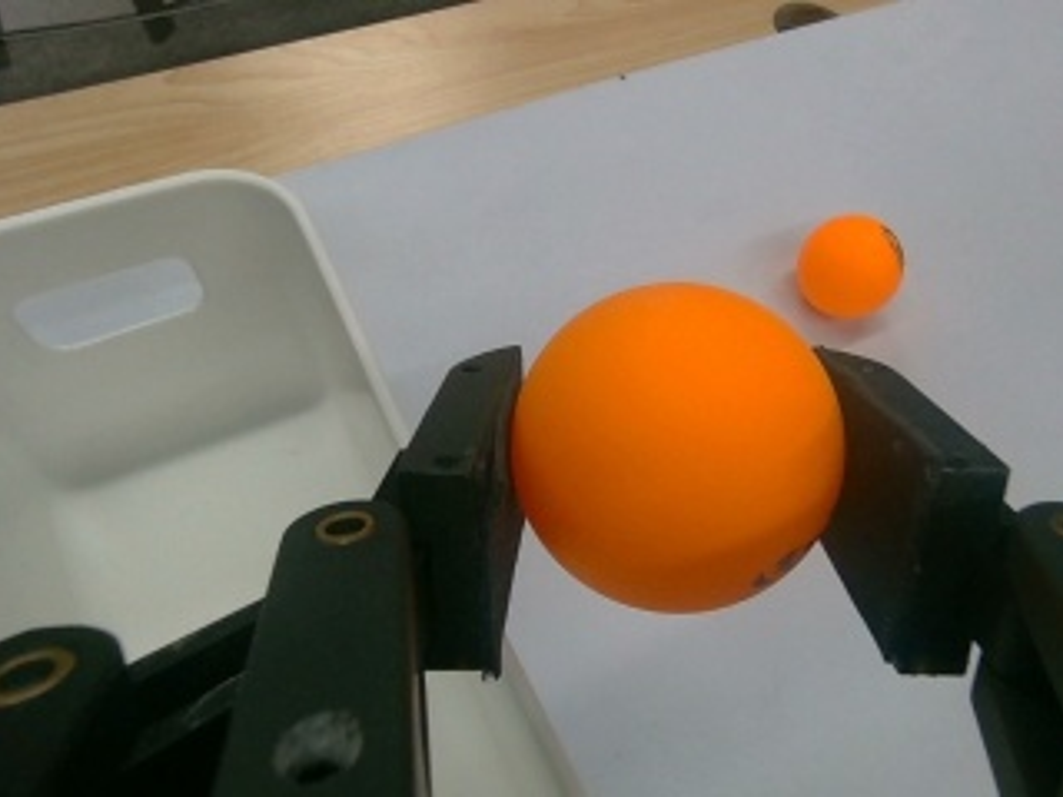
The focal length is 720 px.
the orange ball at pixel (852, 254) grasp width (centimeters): 3.8
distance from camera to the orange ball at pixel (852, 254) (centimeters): 27.0
